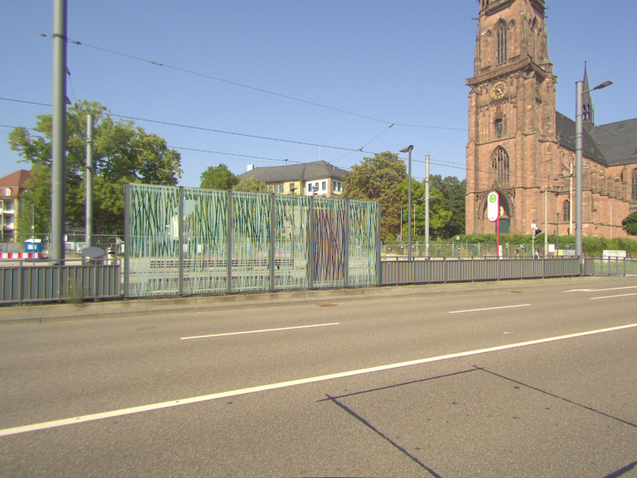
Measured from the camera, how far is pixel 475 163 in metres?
74.1

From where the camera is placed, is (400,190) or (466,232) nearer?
(466,232)

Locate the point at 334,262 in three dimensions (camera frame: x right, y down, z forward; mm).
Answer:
(485, 698, 12012)

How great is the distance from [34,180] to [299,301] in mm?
53138

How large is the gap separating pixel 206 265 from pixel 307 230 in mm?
2992

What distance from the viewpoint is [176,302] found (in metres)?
9.77

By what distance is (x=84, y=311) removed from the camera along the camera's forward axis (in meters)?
8.61

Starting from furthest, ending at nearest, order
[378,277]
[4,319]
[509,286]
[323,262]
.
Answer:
[509,286], [378,277], [323,262], [4,319]

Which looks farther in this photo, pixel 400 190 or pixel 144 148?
pixel 400 190

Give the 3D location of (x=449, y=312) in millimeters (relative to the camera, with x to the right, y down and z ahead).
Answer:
(2899, 1564, 8506)

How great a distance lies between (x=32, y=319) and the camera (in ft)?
26.9

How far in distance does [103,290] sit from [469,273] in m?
11.9

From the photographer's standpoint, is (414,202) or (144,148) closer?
(144,148)

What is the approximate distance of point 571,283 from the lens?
1550cm

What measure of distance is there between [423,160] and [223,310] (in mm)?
21318

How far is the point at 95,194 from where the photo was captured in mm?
52213

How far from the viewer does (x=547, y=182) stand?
7096cm

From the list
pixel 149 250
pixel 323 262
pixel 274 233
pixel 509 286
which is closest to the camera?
pixel 149 250

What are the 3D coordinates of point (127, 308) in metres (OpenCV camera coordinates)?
(-4.22, 1.49, 8.90)

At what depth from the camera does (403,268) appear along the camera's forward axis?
13214mm

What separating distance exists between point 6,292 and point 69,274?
3.73 ft

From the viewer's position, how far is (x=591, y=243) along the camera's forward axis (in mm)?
54713

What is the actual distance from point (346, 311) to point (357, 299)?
2320mm
